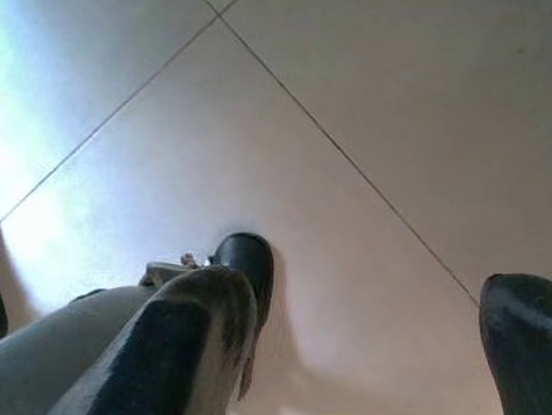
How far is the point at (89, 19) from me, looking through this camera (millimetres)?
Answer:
617 mm or so.
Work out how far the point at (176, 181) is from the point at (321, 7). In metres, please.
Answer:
Around 0.244 m, point to point.
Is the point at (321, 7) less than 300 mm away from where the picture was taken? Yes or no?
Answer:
No.
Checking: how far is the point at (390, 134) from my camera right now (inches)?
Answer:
About 23.6 in from the camera.
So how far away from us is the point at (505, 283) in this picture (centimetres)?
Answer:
Maybe 8.6 cm.
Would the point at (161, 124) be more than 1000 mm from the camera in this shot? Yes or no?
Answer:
No.
